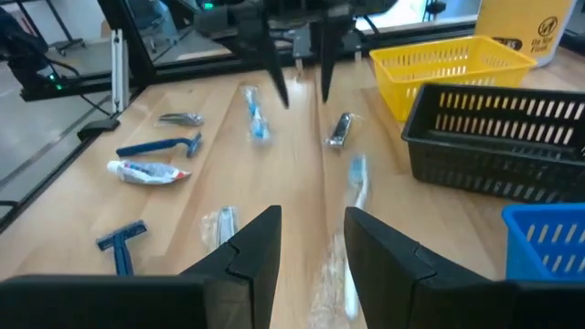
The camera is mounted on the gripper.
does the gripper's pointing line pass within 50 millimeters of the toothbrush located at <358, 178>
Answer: No
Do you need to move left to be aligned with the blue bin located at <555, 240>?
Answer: No
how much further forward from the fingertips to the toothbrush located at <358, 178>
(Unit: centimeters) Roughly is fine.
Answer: Approx. 16 centimeters.
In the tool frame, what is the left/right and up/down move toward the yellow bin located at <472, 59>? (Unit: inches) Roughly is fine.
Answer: In the gripper's own frame, pointing the fingers straight at the yellow bin located at <472, 59> calls for a shift of 9 inches to the right and 2 inches up.
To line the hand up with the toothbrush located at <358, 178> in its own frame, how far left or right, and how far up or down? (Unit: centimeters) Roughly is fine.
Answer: To center the toothbrush located at <358, 178> on the tool axis, the gripper moves 5 centimeters to the right and 5 centimeters down.
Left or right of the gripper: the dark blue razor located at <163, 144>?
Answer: Left for the dark blue razor located at <163, 144>.
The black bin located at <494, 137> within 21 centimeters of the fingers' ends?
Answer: No
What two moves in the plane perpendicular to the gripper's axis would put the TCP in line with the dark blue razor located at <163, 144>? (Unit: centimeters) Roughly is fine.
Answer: Go 17 centimeters to the left and 5 centimeters down.
